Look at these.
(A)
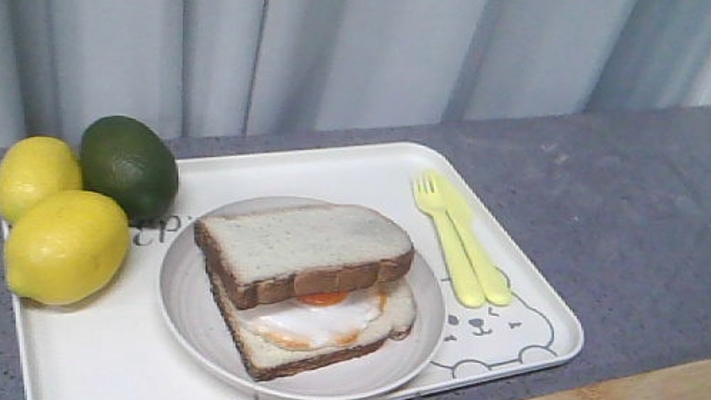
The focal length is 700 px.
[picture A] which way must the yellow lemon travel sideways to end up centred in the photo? right
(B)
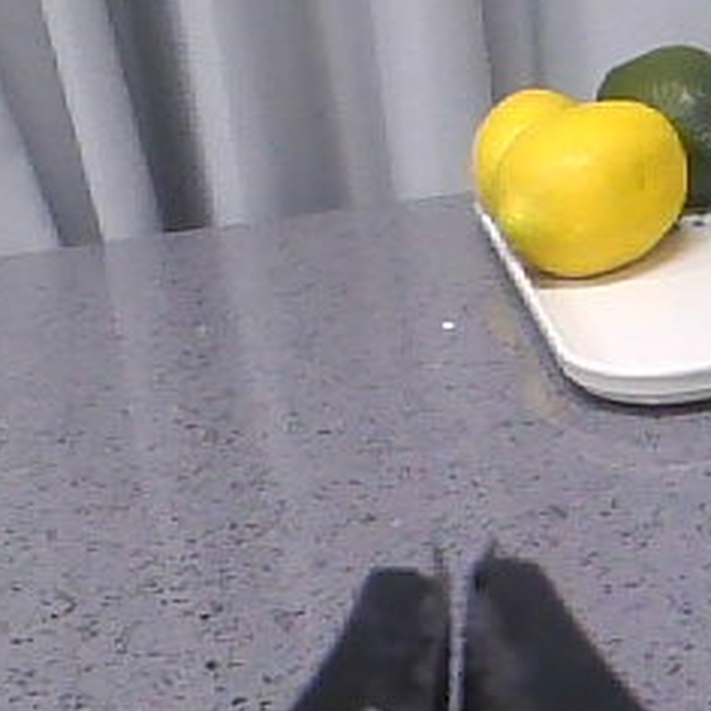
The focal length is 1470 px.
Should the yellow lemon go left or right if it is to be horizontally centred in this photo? left
